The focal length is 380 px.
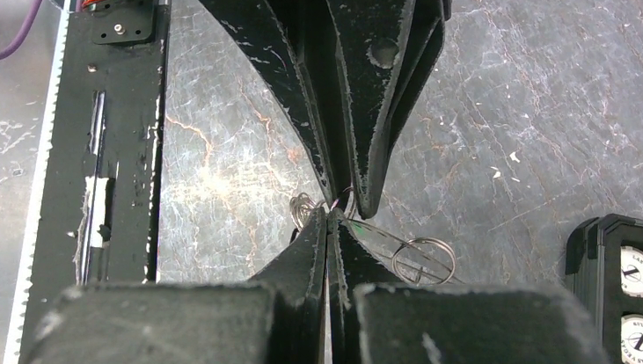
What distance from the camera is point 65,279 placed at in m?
0.36

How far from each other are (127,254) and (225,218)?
9.9 cm

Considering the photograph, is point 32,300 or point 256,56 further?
point 32,300

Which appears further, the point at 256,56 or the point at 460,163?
the point at 460,163

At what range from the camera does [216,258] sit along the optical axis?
361 mm

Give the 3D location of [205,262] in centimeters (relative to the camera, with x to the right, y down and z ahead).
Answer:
(-10.9, 7.5, 36.1)

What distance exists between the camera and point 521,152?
1.185 feet

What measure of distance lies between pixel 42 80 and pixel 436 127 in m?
0.43

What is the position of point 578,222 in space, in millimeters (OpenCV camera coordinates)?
(235, 37, 340)

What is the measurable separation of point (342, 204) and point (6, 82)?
1.544 ft

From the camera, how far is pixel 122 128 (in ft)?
1.32

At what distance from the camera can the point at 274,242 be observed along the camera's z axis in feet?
1.18

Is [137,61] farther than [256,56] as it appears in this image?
Yes

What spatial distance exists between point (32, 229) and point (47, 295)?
70mm

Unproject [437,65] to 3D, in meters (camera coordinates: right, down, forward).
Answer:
(0.122, -0.122, 0.392)

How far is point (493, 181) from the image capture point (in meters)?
0.36

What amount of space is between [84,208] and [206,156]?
0.13 m

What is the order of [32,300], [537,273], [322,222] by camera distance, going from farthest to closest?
[32,300] → [537,273] → [322,222]

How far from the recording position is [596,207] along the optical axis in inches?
13.44

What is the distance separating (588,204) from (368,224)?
0.674ft

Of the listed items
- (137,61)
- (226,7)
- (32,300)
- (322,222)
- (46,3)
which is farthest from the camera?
(46,3)

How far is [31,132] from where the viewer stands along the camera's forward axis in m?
0.41

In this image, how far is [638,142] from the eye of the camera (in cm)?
35.3
